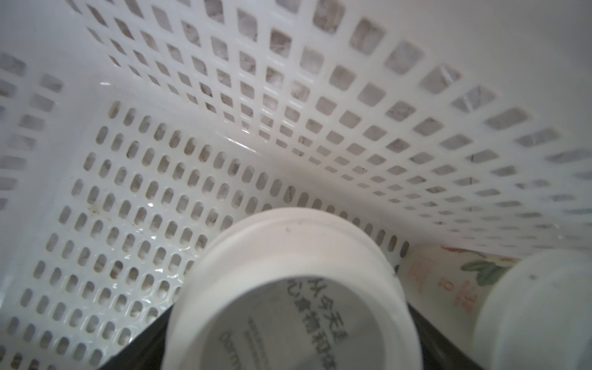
Q: You're trying to reach the white basket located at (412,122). Move left or right? Tell me briefly.
A: Should be right.
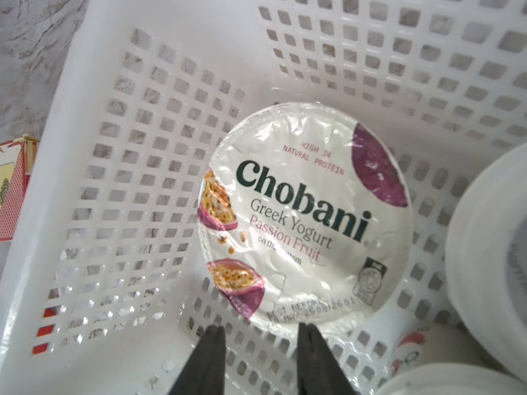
Q: You're trying to reach the basket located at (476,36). Move left or right? Tell me briefly.
A: Should be right.
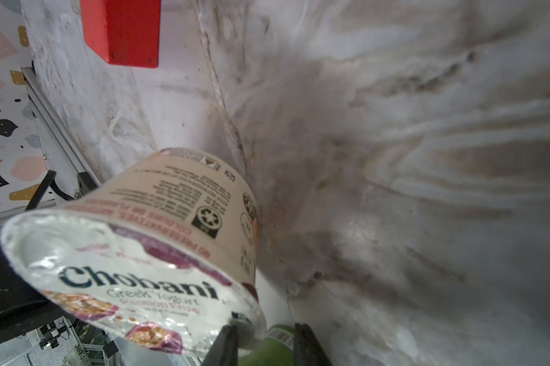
Q: You're trying to reach the small red block. Move left or right? Tell me briefly.
A: Should be left.
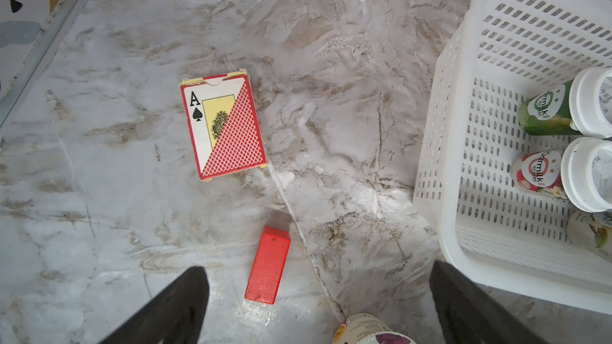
Q: You're trying to reach the Chobani tub located at (361,330). Move left or right? Tell me briefly.
A: Should be right.
